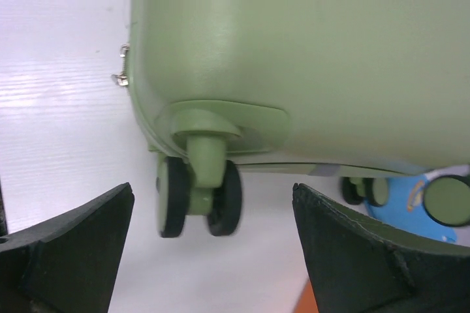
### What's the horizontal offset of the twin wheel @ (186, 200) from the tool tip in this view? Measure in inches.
For the twin wheel @ (186, 200): 0.6 in to the left.

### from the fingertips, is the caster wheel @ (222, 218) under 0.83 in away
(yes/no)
no

